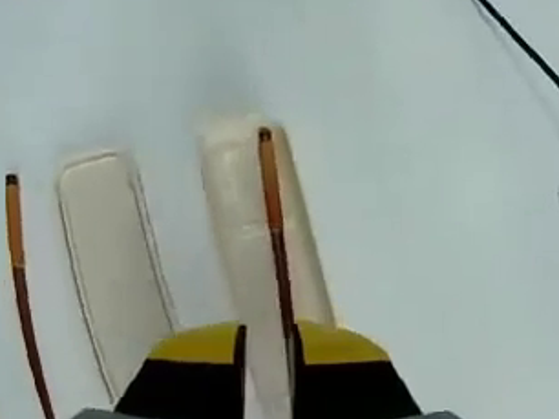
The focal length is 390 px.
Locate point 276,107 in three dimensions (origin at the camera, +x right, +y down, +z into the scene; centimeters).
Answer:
(-0.2, -6.8, 25.0)

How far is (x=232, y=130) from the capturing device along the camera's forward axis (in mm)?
241

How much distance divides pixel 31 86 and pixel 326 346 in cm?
25.8

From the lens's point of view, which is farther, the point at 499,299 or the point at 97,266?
the point at 499,299

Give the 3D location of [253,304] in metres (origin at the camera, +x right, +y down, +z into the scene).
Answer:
(-0.015, 0.056, 0.223)

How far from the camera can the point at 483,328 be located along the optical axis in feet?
0.813

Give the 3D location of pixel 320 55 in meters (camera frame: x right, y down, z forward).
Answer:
(0.031, -0.110, 0.262)

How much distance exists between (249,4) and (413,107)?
0.479ft

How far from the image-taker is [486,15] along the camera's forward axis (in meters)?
0.299

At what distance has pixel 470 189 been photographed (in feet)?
0.862

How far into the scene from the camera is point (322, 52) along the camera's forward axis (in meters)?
0.263

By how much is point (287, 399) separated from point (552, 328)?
22.8 cm

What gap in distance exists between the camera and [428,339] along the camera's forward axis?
0.790ft

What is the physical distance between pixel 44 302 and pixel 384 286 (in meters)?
0.216

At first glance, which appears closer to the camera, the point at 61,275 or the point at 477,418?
the point at 61,275

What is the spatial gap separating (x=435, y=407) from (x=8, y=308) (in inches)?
11.61

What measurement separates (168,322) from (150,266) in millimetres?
36

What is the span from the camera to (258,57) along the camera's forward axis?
0.254 m

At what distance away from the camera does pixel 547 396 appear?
249 millimetres

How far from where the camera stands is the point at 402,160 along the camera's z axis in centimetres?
25.8

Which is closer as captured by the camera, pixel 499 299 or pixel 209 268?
pixel 209 268
